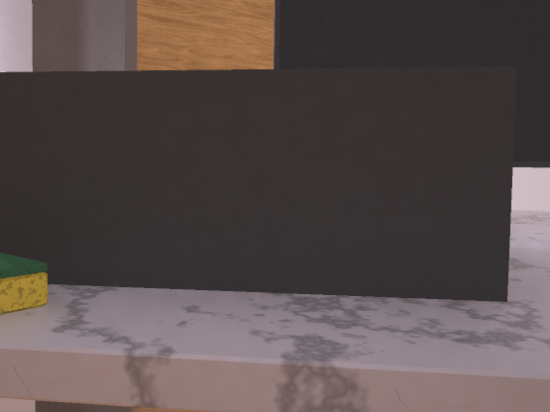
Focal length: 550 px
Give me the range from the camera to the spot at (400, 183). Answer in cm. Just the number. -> 41.9
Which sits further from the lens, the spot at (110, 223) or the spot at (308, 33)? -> spot at (308, 33)
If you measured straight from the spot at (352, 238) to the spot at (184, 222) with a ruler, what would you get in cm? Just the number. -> 12.8
